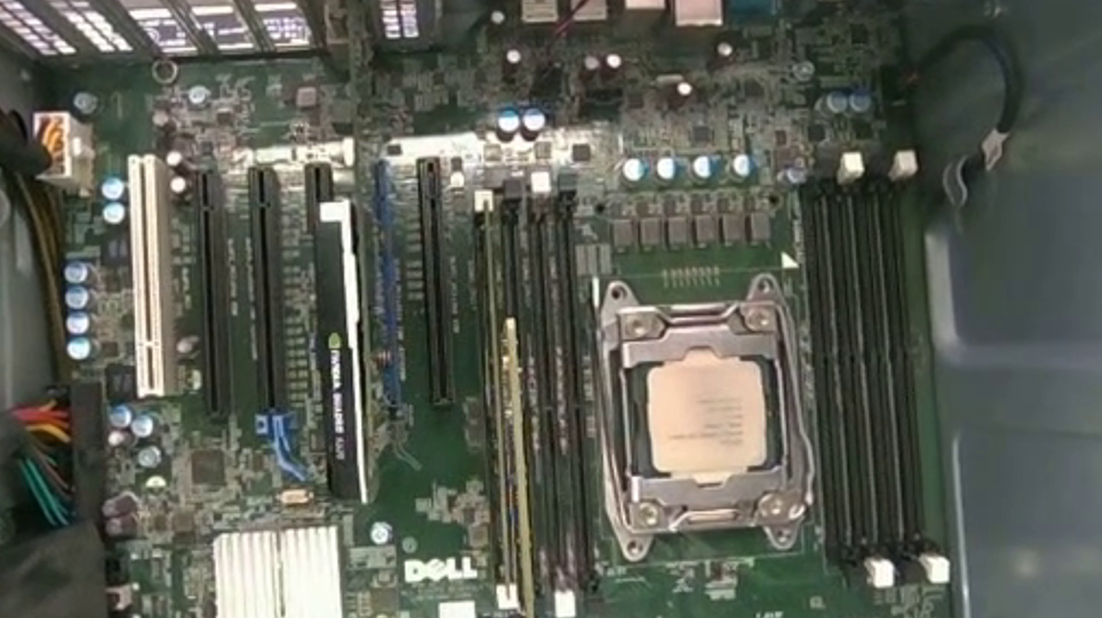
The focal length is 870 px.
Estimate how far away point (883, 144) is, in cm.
32.7
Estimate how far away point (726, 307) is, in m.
0.319
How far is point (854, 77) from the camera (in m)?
0.331
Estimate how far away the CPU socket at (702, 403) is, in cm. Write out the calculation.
Physical size ≈ 8.3 cm
Edges: (696, 304), (711, 530)
Size in pixels = √((711 − 696)² + (530 − 304)²) = 226 px
Distance = focal length × physical size / size in pixels = 870 × 8.3 / 226 = 32.0 cm
